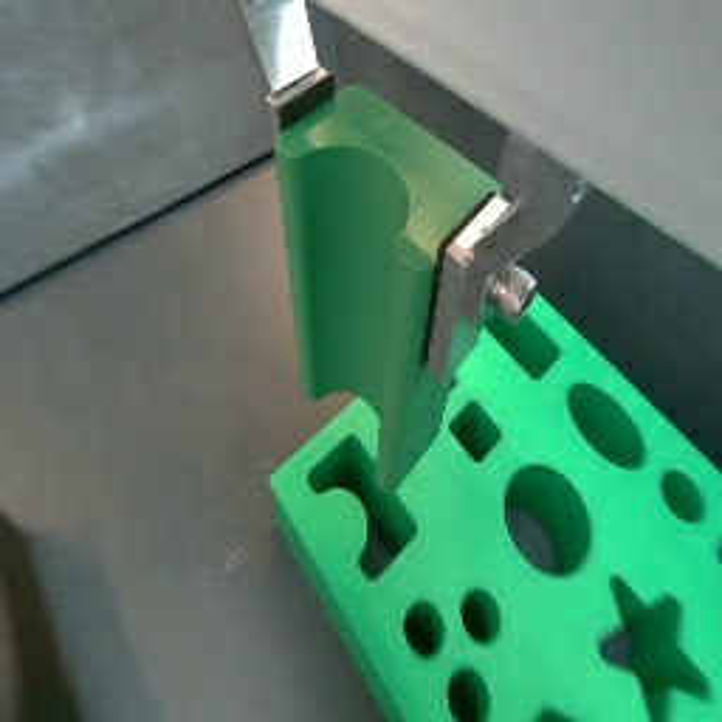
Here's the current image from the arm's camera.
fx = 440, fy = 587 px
Estimate the camera's range to the point at (148, 125). I need it in inches. Format: JSON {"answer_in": 16.5}
If you stretched a string from the point at (148, 125) straight to the point at (413, 489), how long would it be? I need it in inches. Format: JSON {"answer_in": 14.2}
Find the distance between the point at (18, 308) and the camera. I need it in inches. Format: JSON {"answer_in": 14.6}
Estimate depth: the point at (74, 571). I need it in inches. Format: JSON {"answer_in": 11.1}
What's the range from the camera to the point at (413, 489)? I need it in inches. Format: JSON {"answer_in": 10.5}
Quick one: depth of the point at (173, 647)? I need it in inches. Format: JSON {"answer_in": 10.5}
depth of the point at (537, 551)
I need it in inches. Format: JSON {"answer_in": 11.8}
